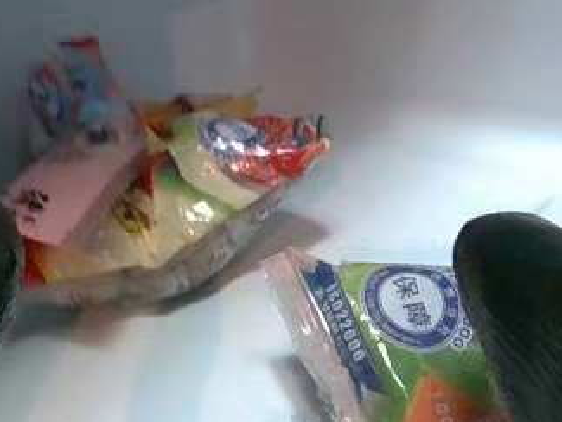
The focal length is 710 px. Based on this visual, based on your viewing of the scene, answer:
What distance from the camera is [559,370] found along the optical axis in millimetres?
79

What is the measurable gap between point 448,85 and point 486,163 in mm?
46

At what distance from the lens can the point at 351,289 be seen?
170 millimetres

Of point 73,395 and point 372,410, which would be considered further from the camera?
point 73,395

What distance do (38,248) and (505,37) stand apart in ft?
0.685

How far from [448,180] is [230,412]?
13.8 centimetres

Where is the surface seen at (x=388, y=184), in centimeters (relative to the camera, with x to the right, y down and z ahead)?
(4.1, -1.0, 28.0)

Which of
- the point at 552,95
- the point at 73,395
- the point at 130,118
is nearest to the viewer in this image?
the point at 73,395

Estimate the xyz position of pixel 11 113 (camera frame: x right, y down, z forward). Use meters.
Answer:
(-0.104, -0.037, 0.257)

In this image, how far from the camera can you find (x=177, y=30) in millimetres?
323

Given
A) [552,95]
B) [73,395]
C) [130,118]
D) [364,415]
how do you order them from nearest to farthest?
[364,415] → [73,395] → [130,118] → [552,95]

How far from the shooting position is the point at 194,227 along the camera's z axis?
21.1cm

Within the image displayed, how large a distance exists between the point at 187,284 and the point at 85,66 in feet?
0.319

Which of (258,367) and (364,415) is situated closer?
(364,415)

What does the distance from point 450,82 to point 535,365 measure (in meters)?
0.247

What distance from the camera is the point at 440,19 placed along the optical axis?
30.8 cm

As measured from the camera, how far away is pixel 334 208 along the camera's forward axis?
26.6 centimetres

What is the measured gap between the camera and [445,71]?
0.316 metres

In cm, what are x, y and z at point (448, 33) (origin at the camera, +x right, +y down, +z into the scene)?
(7.2, -7.7, 30.8)

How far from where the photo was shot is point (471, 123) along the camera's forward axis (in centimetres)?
31.0

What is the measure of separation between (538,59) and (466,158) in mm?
49

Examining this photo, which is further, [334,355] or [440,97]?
[440,97]

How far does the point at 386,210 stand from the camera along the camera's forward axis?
0.864ft
